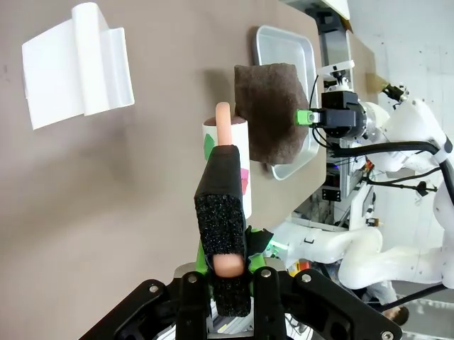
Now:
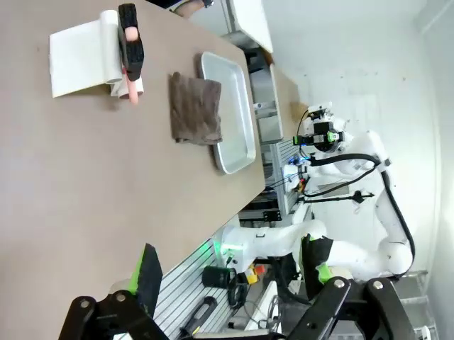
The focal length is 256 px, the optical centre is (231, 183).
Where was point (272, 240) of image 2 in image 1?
[320, 248]
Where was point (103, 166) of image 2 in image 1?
[108, 201]
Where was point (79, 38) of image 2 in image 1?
[53, 48]
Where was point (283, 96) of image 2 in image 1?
[358, 66]
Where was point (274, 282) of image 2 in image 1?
hidden
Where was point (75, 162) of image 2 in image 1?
[71, 204]
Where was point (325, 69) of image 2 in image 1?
[404, 40]
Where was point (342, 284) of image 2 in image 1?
on the gripper
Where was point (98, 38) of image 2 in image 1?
[74, 47]
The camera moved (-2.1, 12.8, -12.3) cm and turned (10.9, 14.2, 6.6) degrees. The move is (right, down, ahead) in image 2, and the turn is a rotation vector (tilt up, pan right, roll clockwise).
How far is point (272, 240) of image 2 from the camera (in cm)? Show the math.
In image 1: (320, 248)
Lens distortion: too large to triangulate
Estimated depth ≈ 90.8 cm
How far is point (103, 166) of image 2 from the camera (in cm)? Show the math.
In image 1: (108, 201)
Lens distortion: too large to triangulate
Estimated depth ≈ 37.4 cm
